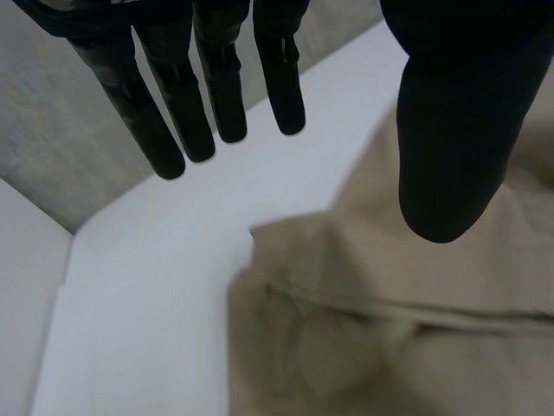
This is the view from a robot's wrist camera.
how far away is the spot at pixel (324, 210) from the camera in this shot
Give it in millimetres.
336 mm
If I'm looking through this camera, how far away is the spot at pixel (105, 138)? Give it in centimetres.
57.2 cm
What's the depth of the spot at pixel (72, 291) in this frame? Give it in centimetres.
45.9 cm
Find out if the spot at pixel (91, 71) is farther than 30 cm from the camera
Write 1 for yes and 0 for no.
1
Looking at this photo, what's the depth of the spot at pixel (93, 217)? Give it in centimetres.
61.9 cm
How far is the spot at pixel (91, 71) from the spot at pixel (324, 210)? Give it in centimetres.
43.7 cm
